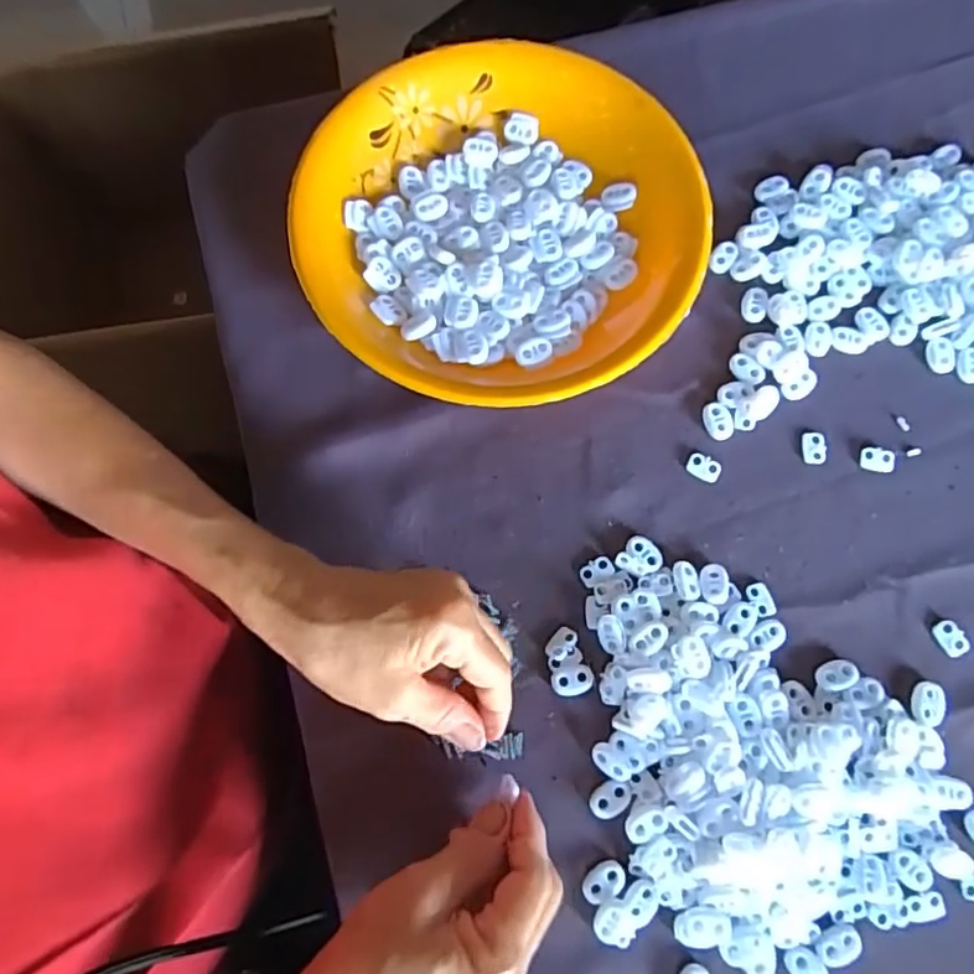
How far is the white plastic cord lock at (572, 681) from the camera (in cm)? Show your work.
Edges: (550, 681), (594, 681)
True span ≈ 2.3 cm
Span in the image = 594 − 550 = 44 px
Focal length ≈ 690 px
Distance = focal length × true span ÷ span in the image = 690 × 2.3 ÷ 44 = 36.1 cm
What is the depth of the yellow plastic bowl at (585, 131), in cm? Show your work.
Edges: (286, 224), (713, 224)
True span ≈ 26.0 cm
Span in the image = 713 − 286 = 427 px
Distance = focal length × true span ÷ span in the image = 690 × 26.0 ÷ 427 = 42.0 cm
